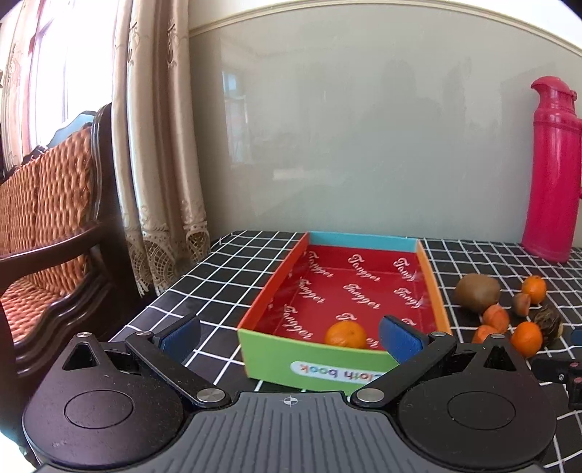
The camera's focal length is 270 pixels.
How far off is the surface at [280, 135] from whoever took this picture? I need it in mm.
=> 562 millimetres
how far apart the surface at [295, 55] and the surface at [280, 135]
I need it in mm.
=> 191 millimetres
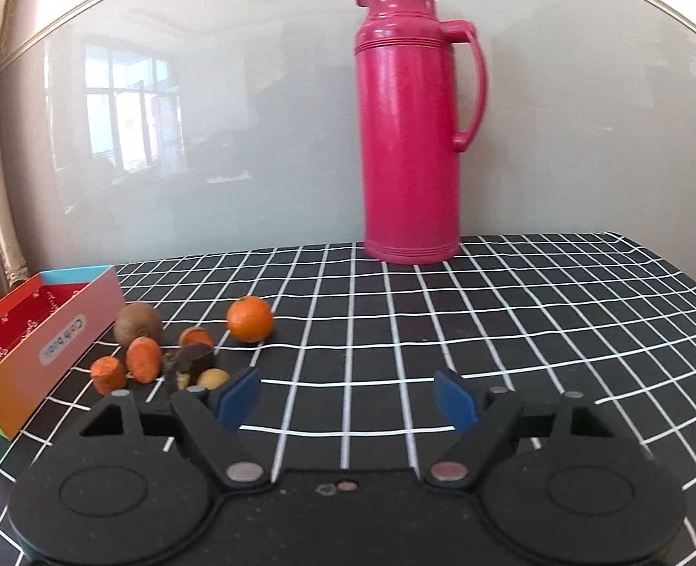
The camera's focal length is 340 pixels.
How far off is the surface at [462, 335] from whoever took this picture? I need it in mm.
=> 282 millimetres
how far apart the surface at [444, 205] and the surface at [511, 52]
I need it in mm.
=> 302 millimetres
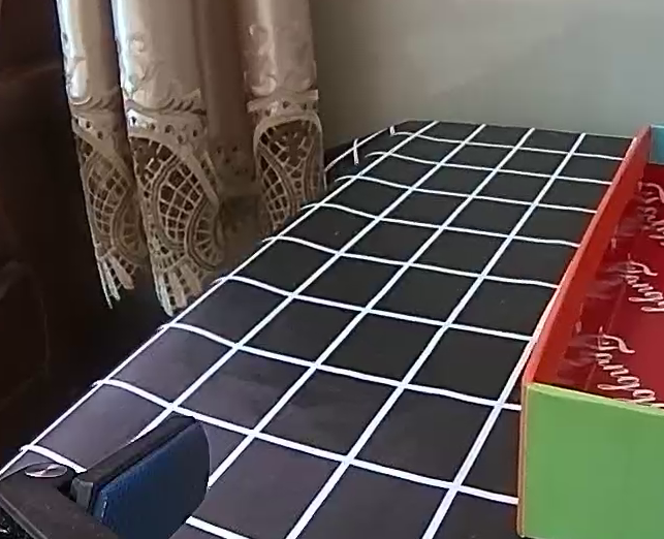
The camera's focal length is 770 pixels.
How far off is the surface at [556, 149] from whoever took this picture? I need it in mm.
=> 518 millimetres
how far apart the surface at [556, 149] and the surface at [115, 160]
I need it in mm.
=> 342 millimetres
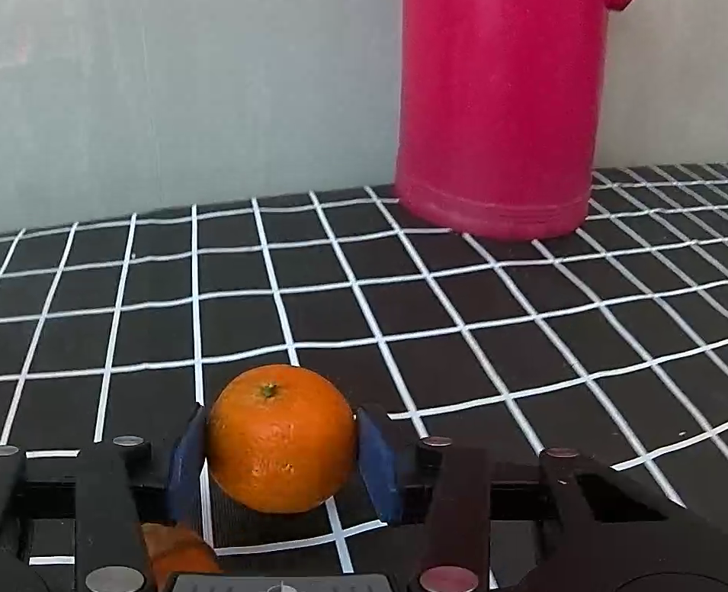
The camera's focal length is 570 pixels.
How far off is the surface at [292, 429] from whoever took this picture? I need it in mm.
=> 129 millimetres
how far apart the surface at [476, 156] and the surface at [328, 312]
I need it in mm.
=> 130 millimetres
